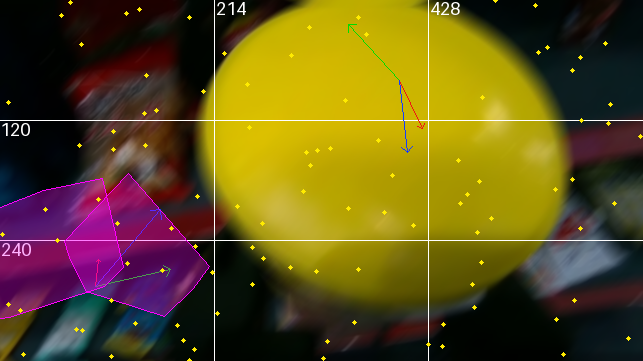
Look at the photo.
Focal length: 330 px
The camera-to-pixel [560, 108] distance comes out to 40.3 cm.
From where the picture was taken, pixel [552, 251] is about 65.0 cm away.
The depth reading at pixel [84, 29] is 51.1 cm.
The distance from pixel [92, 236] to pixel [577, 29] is 74.7 cm.
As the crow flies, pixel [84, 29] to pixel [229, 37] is 24.0 cm.
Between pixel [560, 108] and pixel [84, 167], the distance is 63.1 cm.
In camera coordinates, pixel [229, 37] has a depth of 48.5 cm.
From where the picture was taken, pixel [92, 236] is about 42.8 cm away.
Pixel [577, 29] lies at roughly 48.6 cm from the camera.
